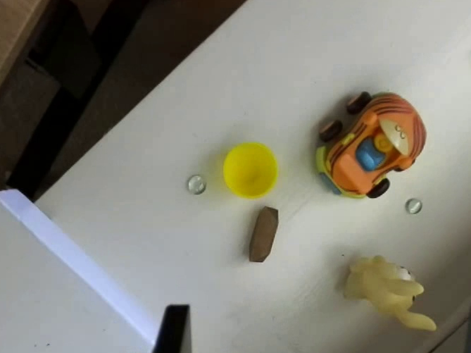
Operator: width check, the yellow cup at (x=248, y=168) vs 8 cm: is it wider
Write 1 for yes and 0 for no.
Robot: 0
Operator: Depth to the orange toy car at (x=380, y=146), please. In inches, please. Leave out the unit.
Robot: 23.1
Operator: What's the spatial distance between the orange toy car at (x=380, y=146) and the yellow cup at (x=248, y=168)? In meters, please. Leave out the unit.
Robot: 0.151
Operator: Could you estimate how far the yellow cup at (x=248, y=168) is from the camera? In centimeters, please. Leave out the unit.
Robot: 59.3
